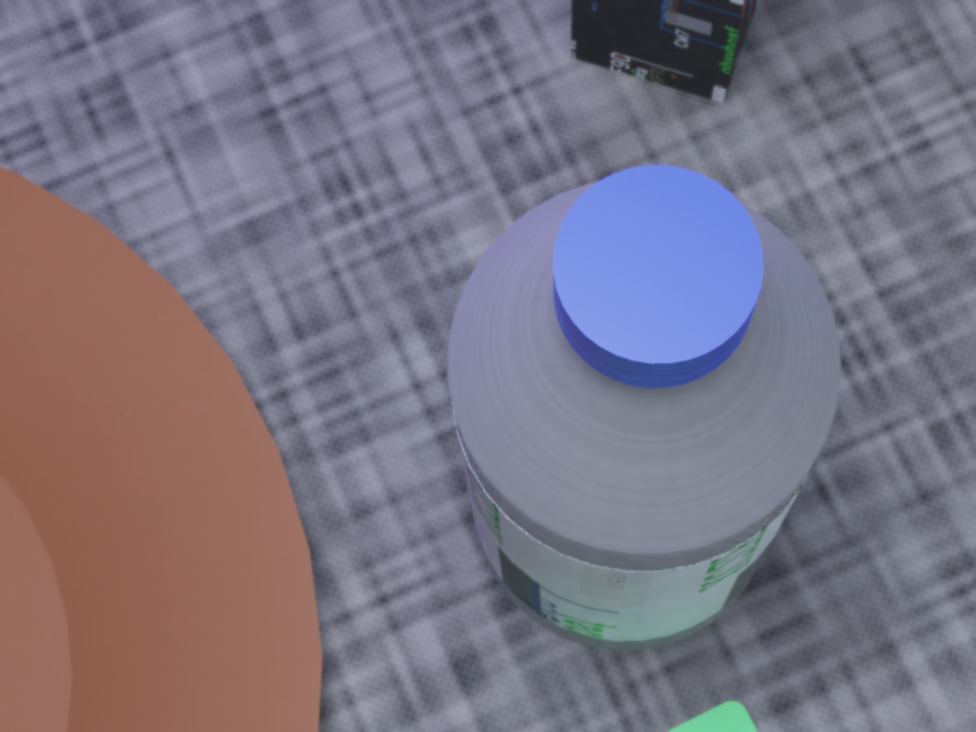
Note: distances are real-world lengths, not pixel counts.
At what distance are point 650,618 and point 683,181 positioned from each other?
125 millimetres

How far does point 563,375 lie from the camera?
0.983ft

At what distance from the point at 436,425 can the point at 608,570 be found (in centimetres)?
11.3

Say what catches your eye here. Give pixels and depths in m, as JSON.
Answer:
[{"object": "bottle", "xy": [638, 402], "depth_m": 0.296}]

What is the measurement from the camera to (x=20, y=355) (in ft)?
1.437

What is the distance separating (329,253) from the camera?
453 mm

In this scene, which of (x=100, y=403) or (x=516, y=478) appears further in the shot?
(x=100, y=403)

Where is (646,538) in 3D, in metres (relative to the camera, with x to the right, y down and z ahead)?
(0.026, 0.028, 0.315)

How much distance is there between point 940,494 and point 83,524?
0.189m

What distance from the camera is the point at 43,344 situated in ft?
1.436

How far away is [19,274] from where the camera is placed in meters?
0.441

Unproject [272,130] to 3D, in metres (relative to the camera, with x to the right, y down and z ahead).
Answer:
(-0.051, -0.056, 0.462)

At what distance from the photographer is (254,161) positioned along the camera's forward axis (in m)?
0.460

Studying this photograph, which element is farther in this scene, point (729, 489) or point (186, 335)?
point (186, 335)

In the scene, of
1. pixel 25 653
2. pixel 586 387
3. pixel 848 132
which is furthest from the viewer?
pixel 848 132

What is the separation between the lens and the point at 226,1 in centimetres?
47.2

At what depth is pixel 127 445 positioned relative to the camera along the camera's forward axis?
1.412 feet

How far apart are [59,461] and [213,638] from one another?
5.4 centimetres
